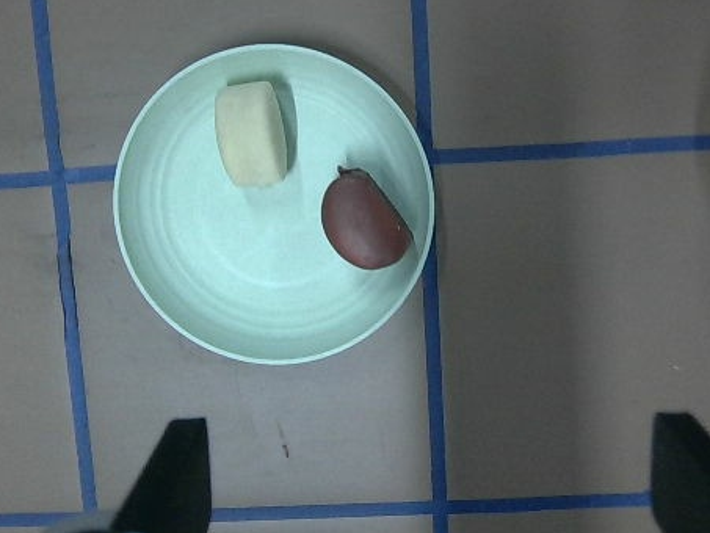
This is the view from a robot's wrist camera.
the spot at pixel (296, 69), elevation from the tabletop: 1.6 cm
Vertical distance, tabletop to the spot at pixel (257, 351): 1.9 cm
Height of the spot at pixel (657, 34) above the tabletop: 0.0 cm
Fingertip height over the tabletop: 31.6 cm
